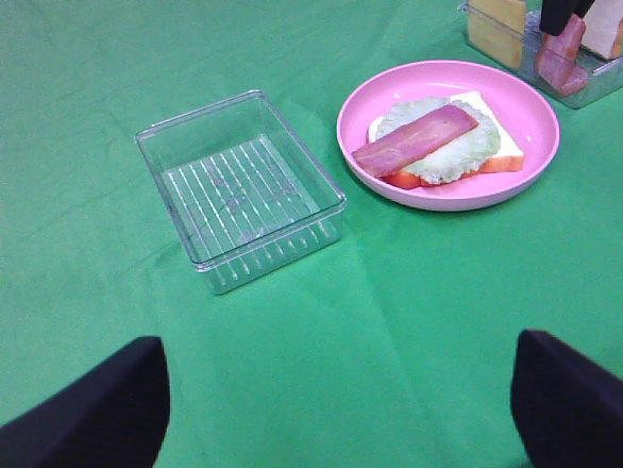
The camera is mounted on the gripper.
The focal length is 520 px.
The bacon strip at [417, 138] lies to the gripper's right.
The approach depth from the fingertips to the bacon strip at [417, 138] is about 395 mm.
